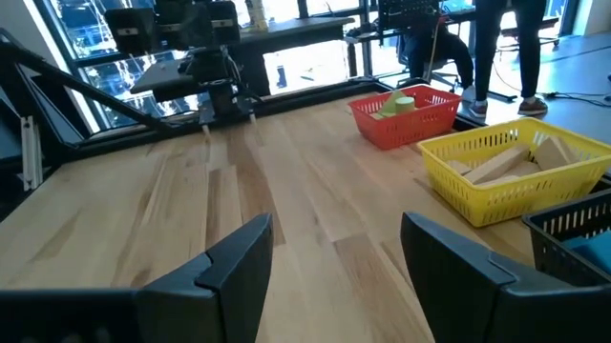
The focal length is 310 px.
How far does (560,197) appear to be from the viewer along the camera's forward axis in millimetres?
301

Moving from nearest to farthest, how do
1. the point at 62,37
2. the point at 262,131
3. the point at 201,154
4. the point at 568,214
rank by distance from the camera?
the point at 568,214, the point at 201,154, the point at 262,131, the point at 62,37

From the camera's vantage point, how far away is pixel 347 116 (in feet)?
2.050

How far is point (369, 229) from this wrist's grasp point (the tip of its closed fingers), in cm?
23.5

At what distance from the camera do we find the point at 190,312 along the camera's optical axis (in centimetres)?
4.7

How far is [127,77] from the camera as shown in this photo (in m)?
2.949

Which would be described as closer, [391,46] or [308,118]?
[308,118]

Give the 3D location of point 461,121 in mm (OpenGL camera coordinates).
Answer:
(247, 83, -499)

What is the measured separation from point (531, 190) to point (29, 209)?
0.687 metres

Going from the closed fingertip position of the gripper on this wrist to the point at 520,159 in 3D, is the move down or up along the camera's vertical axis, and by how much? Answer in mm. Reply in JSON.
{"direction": "up", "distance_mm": 34}

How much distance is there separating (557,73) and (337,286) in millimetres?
3391

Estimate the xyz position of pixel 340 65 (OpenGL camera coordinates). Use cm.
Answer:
(30.4, 105.7, -302.9)

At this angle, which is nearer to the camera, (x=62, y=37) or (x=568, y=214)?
(x=568, y=214)

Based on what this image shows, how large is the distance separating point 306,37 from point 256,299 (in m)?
1.249

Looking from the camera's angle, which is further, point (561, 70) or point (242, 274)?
point (561, 70)

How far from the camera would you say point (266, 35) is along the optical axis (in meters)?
1.104

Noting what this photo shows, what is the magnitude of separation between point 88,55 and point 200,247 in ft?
10.847

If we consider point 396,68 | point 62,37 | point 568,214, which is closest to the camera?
point 568,214

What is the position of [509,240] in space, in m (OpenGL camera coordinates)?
(0.191, -0.065, -0.292)

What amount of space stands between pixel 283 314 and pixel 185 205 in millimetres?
237

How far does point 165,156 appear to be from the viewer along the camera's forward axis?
0.590 metres

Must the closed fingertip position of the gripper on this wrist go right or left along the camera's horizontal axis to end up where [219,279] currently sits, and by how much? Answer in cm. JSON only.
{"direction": "left", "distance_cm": 2.9}

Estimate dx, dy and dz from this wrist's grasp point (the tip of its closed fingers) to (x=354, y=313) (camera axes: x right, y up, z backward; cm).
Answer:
(2.6, -9.7, -14.2)

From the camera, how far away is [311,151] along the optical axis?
1.674 ft

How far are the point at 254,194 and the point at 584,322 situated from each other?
0.397m

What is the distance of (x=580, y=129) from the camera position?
1.857 meters

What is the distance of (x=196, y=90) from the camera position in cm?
67.5
